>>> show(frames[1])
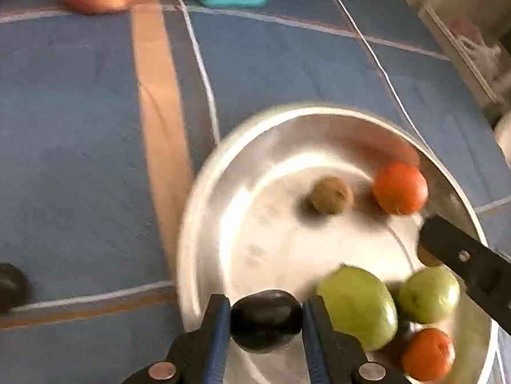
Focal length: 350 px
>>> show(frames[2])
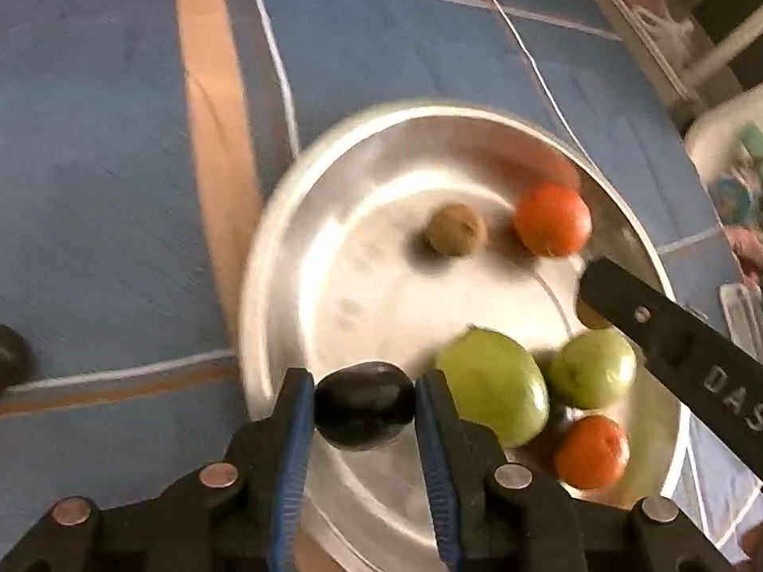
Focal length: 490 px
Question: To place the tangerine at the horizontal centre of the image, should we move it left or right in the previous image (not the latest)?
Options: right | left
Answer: left

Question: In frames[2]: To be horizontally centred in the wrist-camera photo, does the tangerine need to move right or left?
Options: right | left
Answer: left

